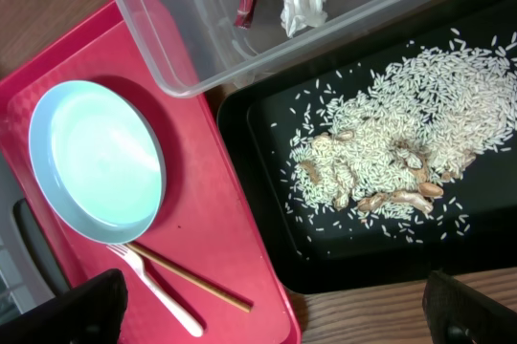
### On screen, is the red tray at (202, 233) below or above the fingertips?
The red tray at (202, 233) appears above the fingertips in the shot.

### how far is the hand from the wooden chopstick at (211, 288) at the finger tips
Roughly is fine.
0.29 m.

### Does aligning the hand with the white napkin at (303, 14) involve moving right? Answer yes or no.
Yes.

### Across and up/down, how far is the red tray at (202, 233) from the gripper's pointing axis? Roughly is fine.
Go 0.08 m left and 0.13 m down.

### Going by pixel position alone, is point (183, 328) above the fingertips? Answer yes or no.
No.

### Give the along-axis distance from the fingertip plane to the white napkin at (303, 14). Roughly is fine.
Close to 0.18 m.

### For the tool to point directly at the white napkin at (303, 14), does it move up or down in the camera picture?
Up, in the image.

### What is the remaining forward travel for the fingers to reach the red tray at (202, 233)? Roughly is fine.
About 0.21 m, forward only.

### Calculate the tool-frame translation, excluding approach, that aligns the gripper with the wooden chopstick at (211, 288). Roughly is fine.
It's 0.07 m left and 0.20 m down.

